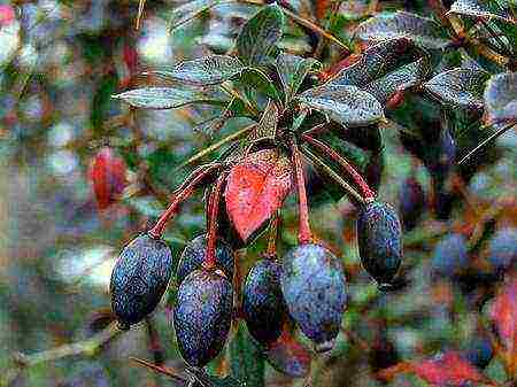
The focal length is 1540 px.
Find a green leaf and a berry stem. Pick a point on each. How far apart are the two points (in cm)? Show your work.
Green leaf: at (163, 98), depth ≈ 15.3 cm
Berry stem: at (301, 198), depth ≈ 14.3 cm
Offset across the image ≈ 1.7 cm
Depth offset = 15.3 - 14.3 = 1.0 cm
Straight-line distance = √(offset across the image² + depth offset²) = √(1.7² + 1.0²) = 2.0 cm
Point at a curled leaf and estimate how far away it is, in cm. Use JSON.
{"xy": [403, 29], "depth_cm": 16.7}
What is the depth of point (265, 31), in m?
0.16
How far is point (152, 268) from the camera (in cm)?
14.8
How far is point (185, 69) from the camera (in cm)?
14.9
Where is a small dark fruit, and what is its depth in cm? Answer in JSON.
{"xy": [315, 292], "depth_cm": 13.7}
